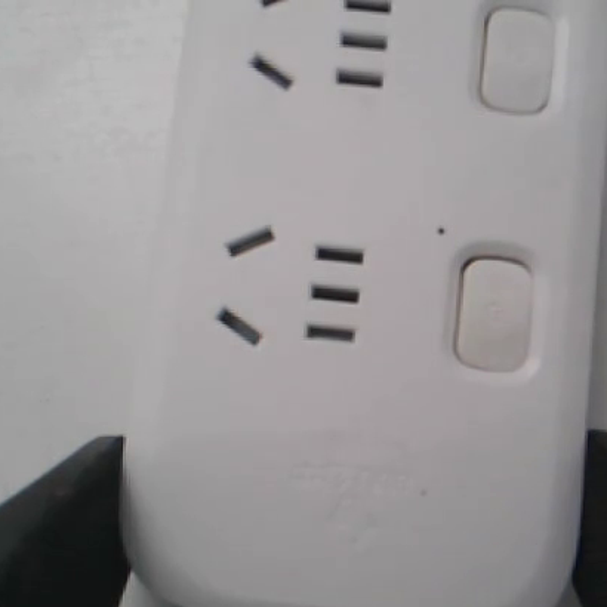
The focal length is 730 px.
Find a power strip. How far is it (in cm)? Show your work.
Location: (356, 437)
Edges: (152, 295), (589, 326)
Apparent size = sqrt((589 - 152)^2 + (326 - 295)^2) = 438 px
Real size: about 6.8 cm
Distance from the camera = focal length * real size / apparent size = 730 * 6.8 / 438 = 11.3 cm
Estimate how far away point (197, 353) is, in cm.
10.9
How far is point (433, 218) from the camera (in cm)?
11.3
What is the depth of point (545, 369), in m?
0.110
